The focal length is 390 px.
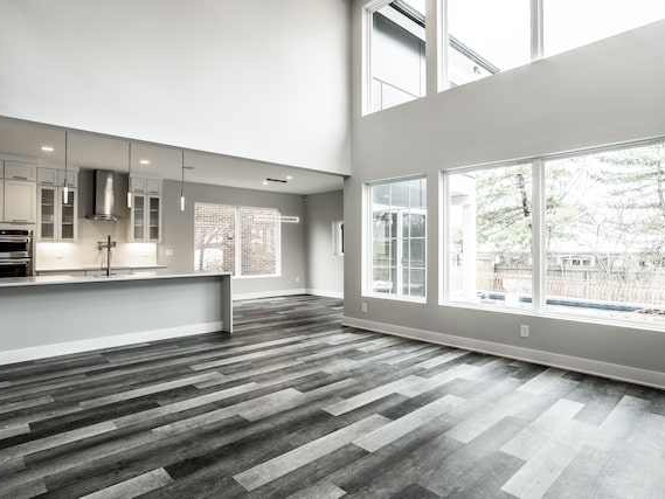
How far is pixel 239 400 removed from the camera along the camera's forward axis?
309cm

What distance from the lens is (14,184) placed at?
19.3 ft

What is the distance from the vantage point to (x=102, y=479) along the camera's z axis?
202 cm

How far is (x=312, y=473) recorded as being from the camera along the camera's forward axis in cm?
210

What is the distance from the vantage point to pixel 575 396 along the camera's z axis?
10.6ft

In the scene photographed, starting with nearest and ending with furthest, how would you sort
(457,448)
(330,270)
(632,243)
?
(457,448), (632,243), (330,270)

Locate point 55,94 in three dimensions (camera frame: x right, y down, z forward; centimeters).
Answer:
(-261, -147, 362)

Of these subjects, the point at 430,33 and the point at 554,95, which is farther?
the point at 430,33

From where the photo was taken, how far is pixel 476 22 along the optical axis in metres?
4.88

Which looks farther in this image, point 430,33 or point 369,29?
point 369,29

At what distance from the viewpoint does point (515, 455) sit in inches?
91.1

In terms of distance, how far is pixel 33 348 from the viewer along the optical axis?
4.16m

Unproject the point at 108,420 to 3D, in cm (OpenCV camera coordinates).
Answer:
(-159, 121, 272)

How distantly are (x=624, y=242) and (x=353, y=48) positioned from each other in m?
4.62

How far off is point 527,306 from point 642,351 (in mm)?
1050

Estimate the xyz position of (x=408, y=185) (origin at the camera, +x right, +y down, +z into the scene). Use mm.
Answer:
(1071, -909, 5515)

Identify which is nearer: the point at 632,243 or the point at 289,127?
the point at 632,243

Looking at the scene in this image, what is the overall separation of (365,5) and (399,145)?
7.88ft

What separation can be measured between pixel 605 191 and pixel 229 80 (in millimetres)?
4325

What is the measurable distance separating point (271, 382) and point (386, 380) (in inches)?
41.2

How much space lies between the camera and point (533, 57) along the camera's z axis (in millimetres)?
4210

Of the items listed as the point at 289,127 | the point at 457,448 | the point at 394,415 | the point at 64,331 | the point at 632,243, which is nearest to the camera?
the point at 457,448

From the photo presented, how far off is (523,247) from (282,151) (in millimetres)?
3237
